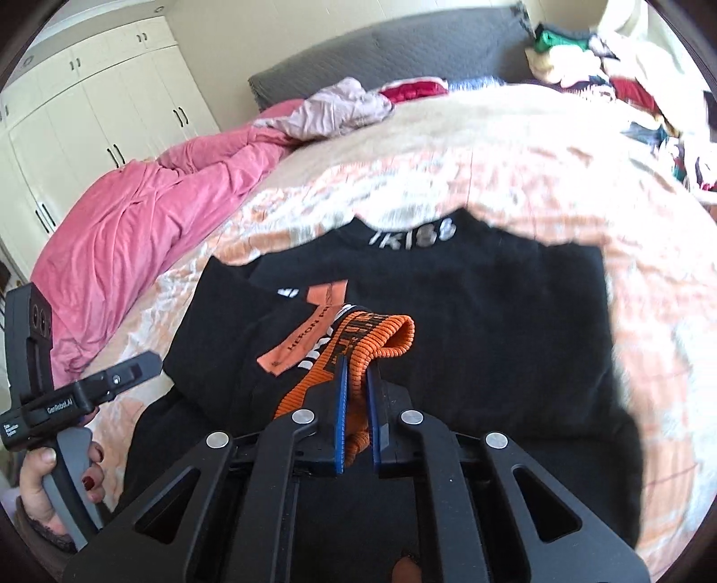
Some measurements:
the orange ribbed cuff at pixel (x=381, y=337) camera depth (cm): 11.5
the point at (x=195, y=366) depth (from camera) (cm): 20.5
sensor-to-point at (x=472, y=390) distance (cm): 15.7
